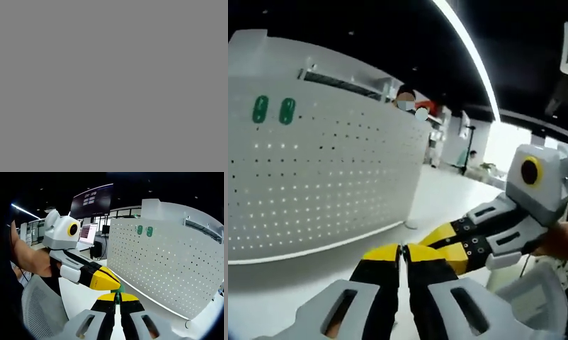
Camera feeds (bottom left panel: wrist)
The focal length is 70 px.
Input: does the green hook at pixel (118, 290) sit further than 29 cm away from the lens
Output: No
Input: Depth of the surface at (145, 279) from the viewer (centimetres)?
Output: Approximately 33.5 cm
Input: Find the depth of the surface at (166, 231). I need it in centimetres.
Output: Approximately 22.3 cm
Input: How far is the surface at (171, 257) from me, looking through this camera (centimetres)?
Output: Approximately 22.6 cm
